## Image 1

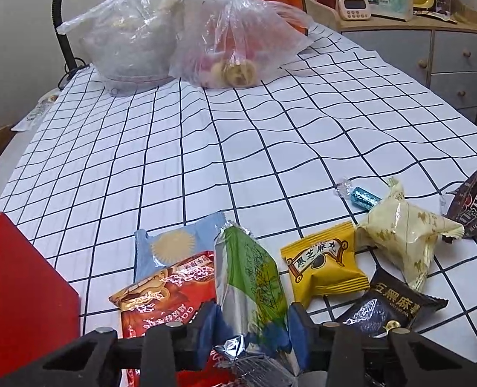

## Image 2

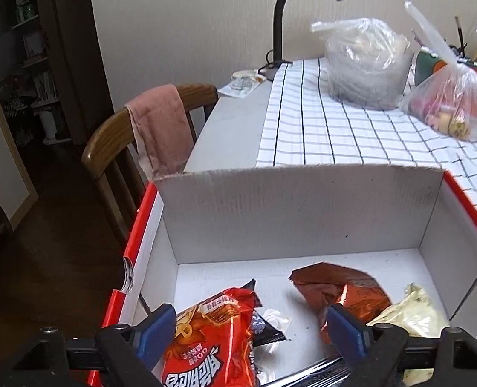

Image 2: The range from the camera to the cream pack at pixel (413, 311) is 17.3 centimeters.
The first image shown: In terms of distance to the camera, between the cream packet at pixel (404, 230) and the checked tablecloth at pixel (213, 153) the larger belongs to the checked tablecloth.
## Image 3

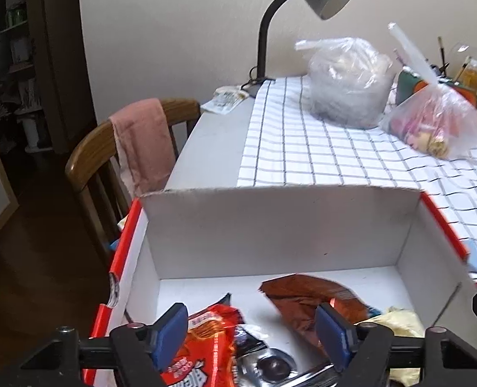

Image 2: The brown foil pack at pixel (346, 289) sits 21.5 centimeters from the camera.
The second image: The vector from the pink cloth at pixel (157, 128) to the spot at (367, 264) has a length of 60.8 centimeters.
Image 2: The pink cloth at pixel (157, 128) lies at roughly 76.0 centimeters from the camera.
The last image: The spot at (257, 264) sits 32.8 centimeters from the camera.
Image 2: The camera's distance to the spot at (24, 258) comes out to 139.9 centimeters.
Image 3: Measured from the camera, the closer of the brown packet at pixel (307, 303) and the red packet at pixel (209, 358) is the red packet.
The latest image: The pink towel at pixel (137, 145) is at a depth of 75.7 centimeters.
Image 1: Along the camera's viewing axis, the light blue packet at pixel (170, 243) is 24.8 centimeters out.
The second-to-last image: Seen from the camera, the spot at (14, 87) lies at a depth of 265.8 centimeters.
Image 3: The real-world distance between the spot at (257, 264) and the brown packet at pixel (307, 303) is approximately 9.0 centimeters.
